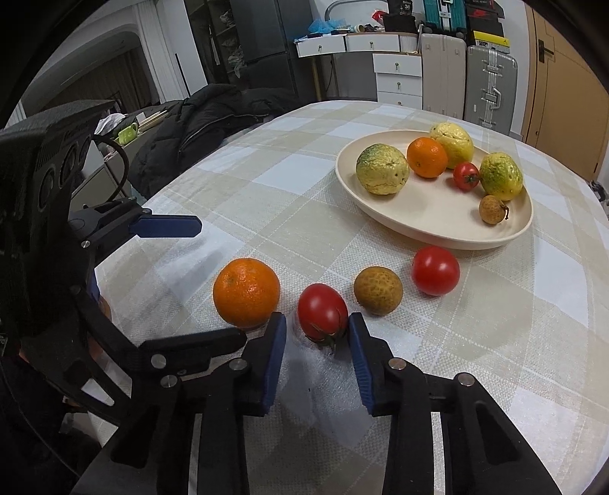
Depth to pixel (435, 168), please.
187 millimeters

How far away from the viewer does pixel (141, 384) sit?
63 millimeters

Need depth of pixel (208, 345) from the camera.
97 millimeters

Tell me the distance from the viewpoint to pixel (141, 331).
147 millimeters

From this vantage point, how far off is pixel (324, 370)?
117 millimeters

